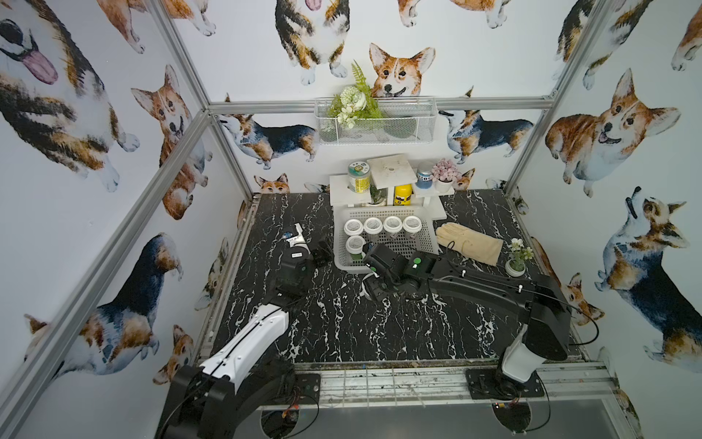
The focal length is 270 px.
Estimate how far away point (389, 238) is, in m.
1.069
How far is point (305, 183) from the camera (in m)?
1.238
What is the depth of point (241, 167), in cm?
115.3
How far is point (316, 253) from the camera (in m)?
0.740
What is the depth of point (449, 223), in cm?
112.2
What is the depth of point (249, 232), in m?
1.119
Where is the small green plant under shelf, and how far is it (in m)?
(377, 195), 1.124 m
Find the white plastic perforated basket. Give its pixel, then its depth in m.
(426, 242), 0.987 m
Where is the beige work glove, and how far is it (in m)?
(462, 237), 1.077 m
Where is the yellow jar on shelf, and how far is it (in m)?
(403, 194), 1.099 m
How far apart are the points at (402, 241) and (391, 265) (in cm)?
46.8
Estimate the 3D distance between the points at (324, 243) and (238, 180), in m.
0.638
